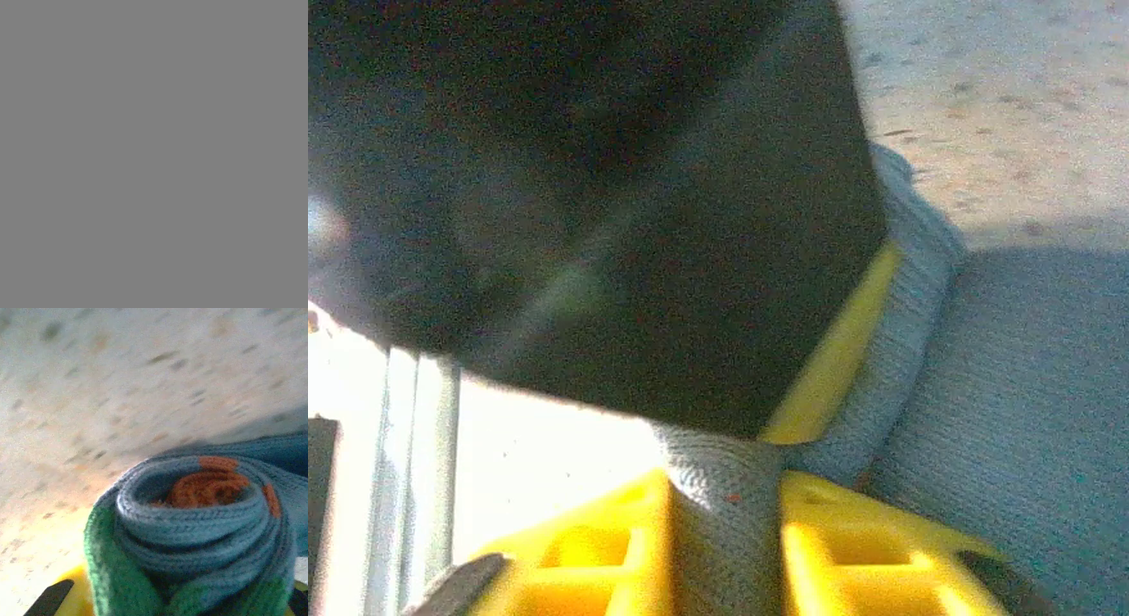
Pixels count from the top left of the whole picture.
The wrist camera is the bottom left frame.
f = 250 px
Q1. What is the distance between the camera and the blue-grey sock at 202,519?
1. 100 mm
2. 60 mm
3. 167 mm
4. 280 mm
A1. 2. 60 mm

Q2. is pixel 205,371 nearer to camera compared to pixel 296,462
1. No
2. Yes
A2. 2. Yes

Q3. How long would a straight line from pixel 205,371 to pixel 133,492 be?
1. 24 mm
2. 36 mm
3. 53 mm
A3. 2. 36 mm

